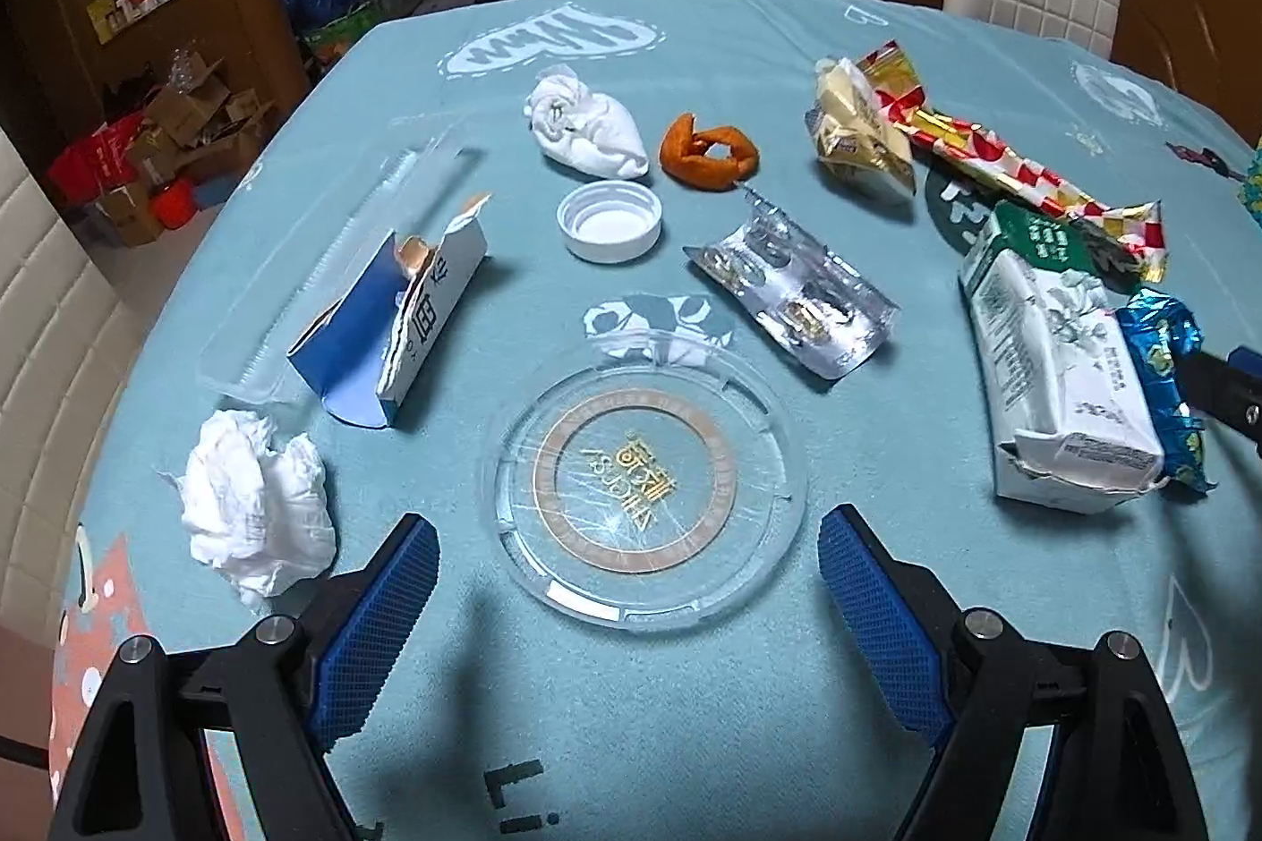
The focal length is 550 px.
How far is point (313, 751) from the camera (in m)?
0.047
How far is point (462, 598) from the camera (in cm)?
13.4
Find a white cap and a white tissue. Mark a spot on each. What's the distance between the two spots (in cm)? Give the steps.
White cap: at (610, 220), depth ≈ 21.4 cm
White tissue: at (581, 128), depth ≈ 23.6 cm
Difference across the image ≈ 5.3 cm
Depth difference = 23.6 − 21.4 = 2.2 cm
Distance = √(difference across the image² + depth difference²) = √(5.3² + 2.2²) = 5.7 cm
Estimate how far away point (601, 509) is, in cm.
14.9
